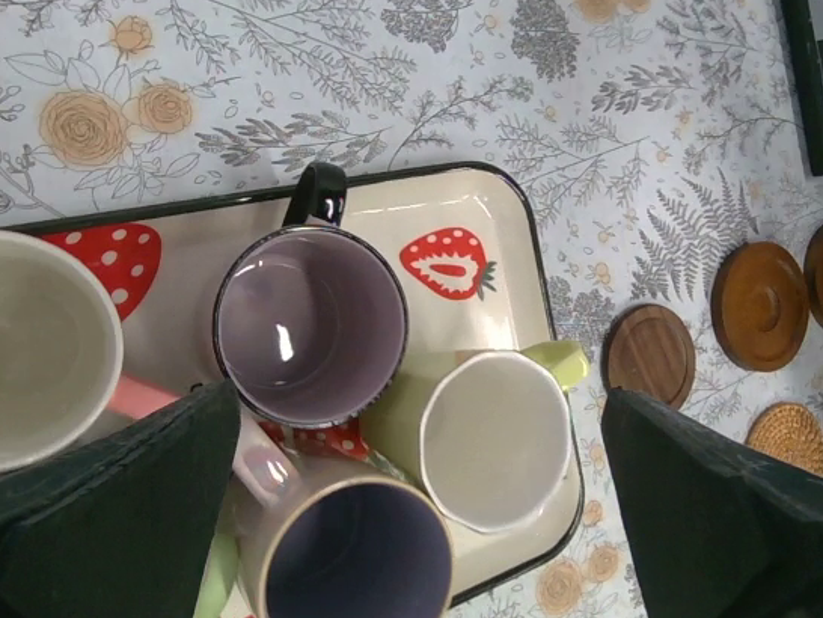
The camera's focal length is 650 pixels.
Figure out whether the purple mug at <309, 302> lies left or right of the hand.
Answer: left
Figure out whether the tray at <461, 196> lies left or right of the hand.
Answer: right
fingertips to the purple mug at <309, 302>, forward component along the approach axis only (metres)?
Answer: about 0.163 m
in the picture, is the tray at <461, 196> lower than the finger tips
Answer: no
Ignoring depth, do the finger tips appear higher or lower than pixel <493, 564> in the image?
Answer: higher
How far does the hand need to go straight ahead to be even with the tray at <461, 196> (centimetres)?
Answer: about 24.8 cm
